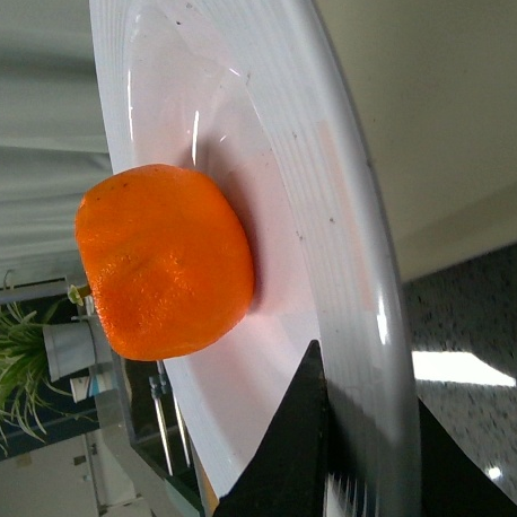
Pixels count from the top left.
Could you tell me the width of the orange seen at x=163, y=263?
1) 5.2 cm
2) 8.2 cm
1
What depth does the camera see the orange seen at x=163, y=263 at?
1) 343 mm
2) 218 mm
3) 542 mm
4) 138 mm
4
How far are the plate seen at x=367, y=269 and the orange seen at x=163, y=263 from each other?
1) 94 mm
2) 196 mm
1
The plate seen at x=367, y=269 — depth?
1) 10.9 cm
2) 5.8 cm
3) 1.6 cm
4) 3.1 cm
2
